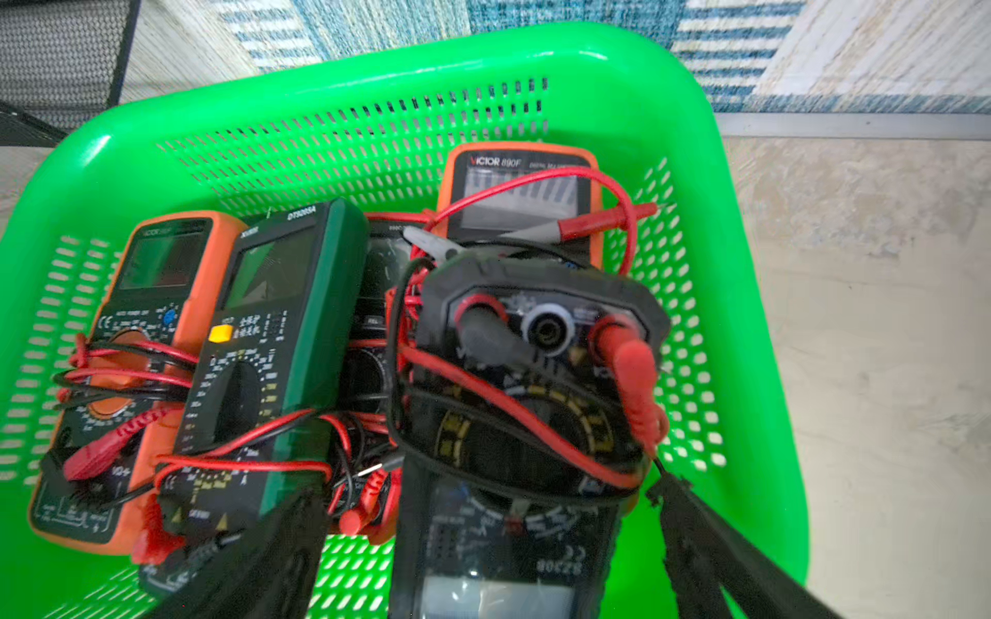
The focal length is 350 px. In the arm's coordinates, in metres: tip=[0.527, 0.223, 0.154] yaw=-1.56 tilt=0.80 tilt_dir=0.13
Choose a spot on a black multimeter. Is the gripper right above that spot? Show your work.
Black multimeter: pixel (506, 446)
Going straight down, the gripper lands at: (491, 505)
Offset right in the image ≈ 0.004 m
Offset up in the image ≈ 0.015 m
Image right, in the arm's axes = (cos(yaw), sin(yaw)) = (cos(-1.56), sin(-1.56)) = (0.011, -1.000)
Image up, in the arm's axes = (-sin(yaw), cos(yaw)) = (1.000, 0.011)
Move = offset right · image right + offset up · image up = 0.004 · (0.011, -1.000) + 0.015 · (1.000, 0.011) = (0.015, -0.004) m
Goal = tip + move = (0.527, 0.223) + (0.015, -0.004) = (0.542, 0.219) m
Distance to move = √(0.015² + (-0.004)²) = 0.016 m
Lined up (within 0.02 m)? 0.016 < 0.02, so yes
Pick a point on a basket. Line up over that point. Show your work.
Basket: pixel (742, 269)
Going straight down, the gripper lands at: (491, 505)
Offset right in the image ≈ 0.093 m
Offset up in the image ≈ 0.074 m
Image right, in the arm's axes = (cos(yaw), sin(yaw)) = (cos(-1.56), sin(-1.56)) = (0.011, -1.000)
Image up, in the arm's axes = (-sin(yaw), cos(yaw)) = (1.000, 0.011)
Move = offset right · image right + offset up · image up = 0.093 · (0.011, -1.000) + 0.074 · (1.000, 0.011) = (0.075, -0.092) m
Goal = tip + move = (0.527, 0.223) + (0.075, -0.092) = (0.602, 0.131) m
Distance to move = √(0.075² + (-0.092)²) = 0.119 m
Lined up already (within 0.02 m)? 0.119 ≥ 0.02, so no
